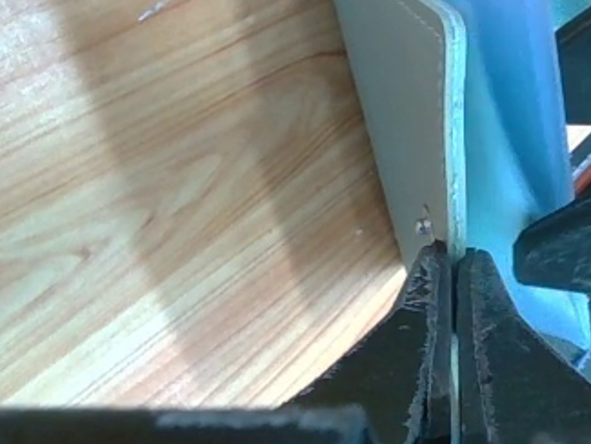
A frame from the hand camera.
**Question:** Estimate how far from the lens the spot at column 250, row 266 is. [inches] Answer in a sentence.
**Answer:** Measured from the camera, the spot at column 250, row 266 is 7.8 inches away.

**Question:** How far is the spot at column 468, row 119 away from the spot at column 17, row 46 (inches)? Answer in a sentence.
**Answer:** The straight-line distance between the spot at column 468, row 119 and the spot at column 17, row 46 is 3.2 inches.

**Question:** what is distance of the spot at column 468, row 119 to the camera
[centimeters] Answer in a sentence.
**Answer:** The camera is separated from the spot at column 468, row 119 by 14.5 centimeters.

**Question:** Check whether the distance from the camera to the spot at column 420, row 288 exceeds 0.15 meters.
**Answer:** No

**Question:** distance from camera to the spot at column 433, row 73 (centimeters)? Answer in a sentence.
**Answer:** The range from the camera to the spot at column 433, row 73 is 13.2 centimeters.

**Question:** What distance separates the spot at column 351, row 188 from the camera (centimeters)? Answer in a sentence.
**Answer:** From the lens, the spot at column 351, row 188 is about 21.3 centimeters away.

